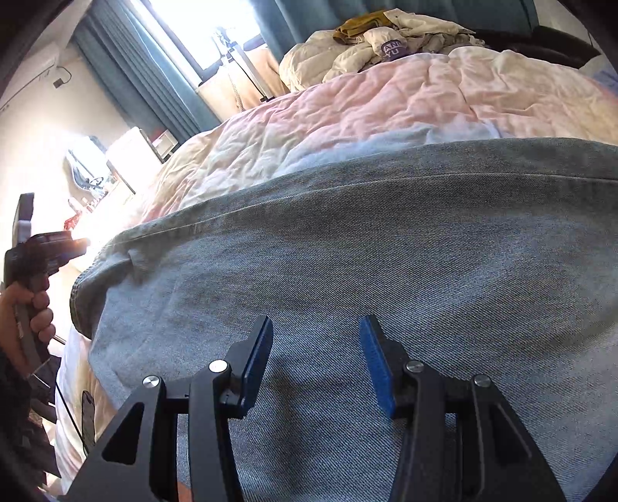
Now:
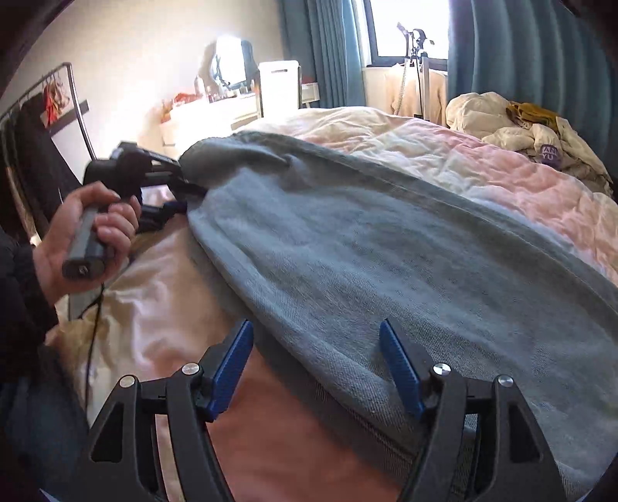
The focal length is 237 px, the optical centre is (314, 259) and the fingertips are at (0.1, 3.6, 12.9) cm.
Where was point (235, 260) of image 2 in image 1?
[109, 382]
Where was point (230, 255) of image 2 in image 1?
[107, 380]
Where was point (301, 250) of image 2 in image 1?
[141, 350]
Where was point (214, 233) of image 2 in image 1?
[99, 365]
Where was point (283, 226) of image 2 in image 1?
[132, 332]
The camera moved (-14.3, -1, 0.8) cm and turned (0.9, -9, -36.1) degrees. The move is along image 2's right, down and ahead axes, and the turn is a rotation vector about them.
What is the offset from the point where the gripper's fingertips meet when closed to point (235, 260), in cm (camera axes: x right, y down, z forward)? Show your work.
Match in image 1: (109, 382)
Lens distortion: too large to triangulate
Estimated depth ≈ 18.4 cm
Right of the camera ≈ -6.4 cm
Down from the camera ≈ 0.1 cm
Offset = (right, down, depth) - fingertips = (-6.4, 0.1, 18.4) - (0.1, 3.6, 12.9) = (-6.5, -3.5, 5.5) cm
Between the fingers? no
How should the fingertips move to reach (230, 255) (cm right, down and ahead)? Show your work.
Match in image 1: (107, 380)
Lens distortion: too large to triangulate
Estimated depth ≈ 18.9 cm
Right of the camera ≈ -7.0 cm
Down from the camera ≈ -0.3 cm
Offset = (right, down, depth) - fingertips = (-7.0, -0.3, 18.9) - (0.1, 3.6, 12.9) = (-7.1, -3.9, 6.0) cm
Between the fingers? no
